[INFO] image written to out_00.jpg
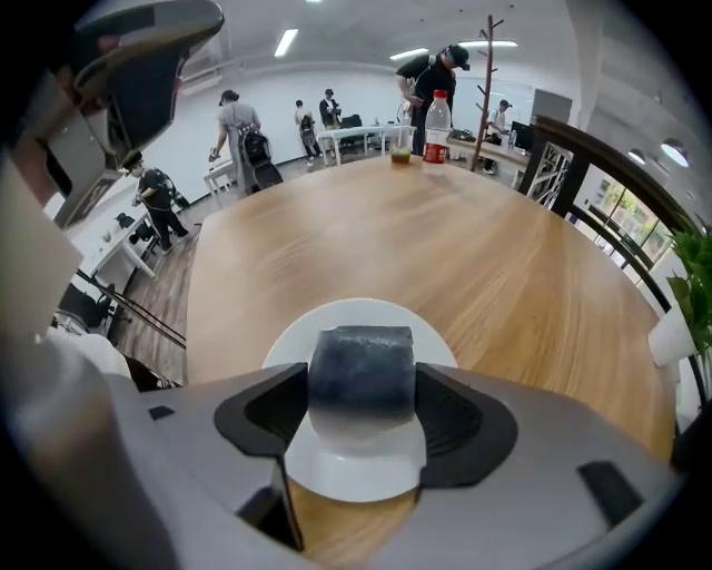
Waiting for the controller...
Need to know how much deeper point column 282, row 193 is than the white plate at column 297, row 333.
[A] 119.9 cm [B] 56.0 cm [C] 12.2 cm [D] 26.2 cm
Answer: D
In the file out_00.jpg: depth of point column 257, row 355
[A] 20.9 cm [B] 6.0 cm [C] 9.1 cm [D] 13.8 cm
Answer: D
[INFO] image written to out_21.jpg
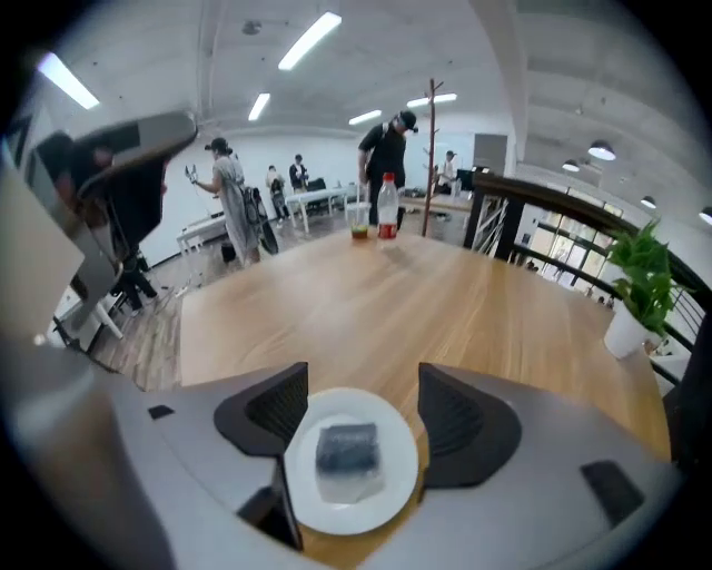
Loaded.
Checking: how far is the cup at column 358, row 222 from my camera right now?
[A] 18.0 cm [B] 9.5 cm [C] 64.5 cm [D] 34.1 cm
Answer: C
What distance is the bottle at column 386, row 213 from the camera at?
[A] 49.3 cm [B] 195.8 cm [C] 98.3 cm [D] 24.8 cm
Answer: A
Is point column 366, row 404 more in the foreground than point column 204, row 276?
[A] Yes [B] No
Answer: A
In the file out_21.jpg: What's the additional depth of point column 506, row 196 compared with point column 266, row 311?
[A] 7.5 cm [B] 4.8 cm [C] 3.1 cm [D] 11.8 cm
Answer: D
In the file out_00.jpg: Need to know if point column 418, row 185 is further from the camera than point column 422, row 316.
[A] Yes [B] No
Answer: A
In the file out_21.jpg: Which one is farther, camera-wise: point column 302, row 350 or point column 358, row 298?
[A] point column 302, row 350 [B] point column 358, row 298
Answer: B
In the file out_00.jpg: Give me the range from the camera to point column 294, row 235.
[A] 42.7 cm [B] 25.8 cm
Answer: B
